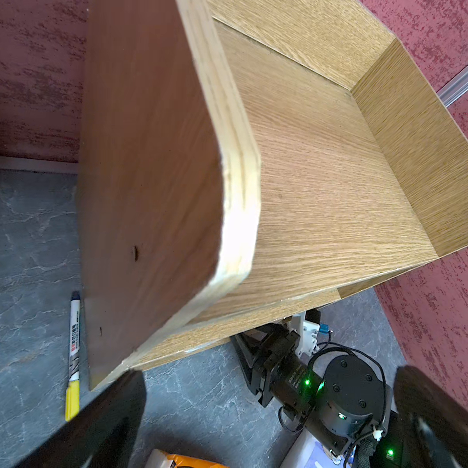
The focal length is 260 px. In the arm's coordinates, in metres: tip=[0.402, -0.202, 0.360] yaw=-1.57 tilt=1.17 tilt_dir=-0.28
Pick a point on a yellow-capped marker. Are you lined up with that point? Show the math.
Yellow-capped marker: at (73, 348)
Going straight down, the gripper lands at: (119, 417)
Gap right in the image ≈ -0.075 m
Gap up in the image ≈ 0.067 m
Image right, in the arm's axes = (cos(yaw), sin(yaw)) = (cos(-1.57), sin(-1.57)) = (0.001, -1.000)
Image up, in the arm's axes = (-sin(yaw), cos(yaw)) = (1.000, 0.001)
Move = gap right × image right + gap up × image up = -0.075 × (0.001, -1.000) + 0.067 × (1.000, 0.001) = (0.067, 0.075) m
Goal = tip + move = (0.402, -0.202) + (0.067, 0.075) = (0.469, -0.127) m
Length of the move = √(0.067² + 0.075²) = 0.101 m
Lined up (within 0.02 m)? 0.101 ≥ 0.02, so no
